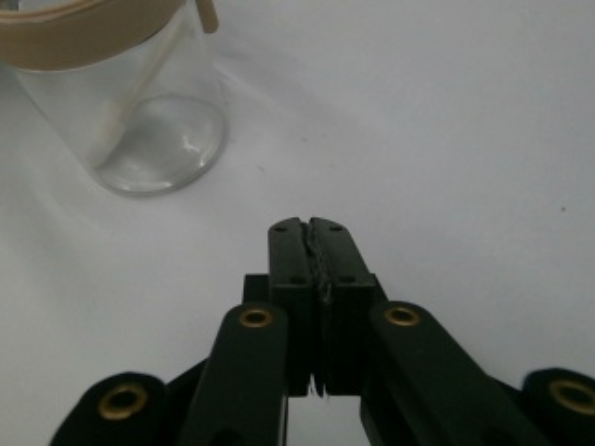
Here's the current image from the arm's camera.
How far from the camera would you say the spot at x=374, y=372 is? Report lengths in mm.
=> 70 mm or so.
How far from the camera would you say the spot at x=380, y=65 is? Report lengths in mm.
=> 234 mm or so.
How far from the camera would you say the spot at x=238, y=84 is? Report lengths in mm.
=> 232 mm or so.
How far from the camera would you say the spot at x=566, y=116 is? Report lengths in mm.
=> 207 mm or so.
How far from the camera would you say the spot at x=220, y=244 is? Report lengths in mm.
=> 178 mm or so.
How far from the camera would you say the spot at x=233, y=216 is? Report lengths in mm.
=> 185 mm or so.
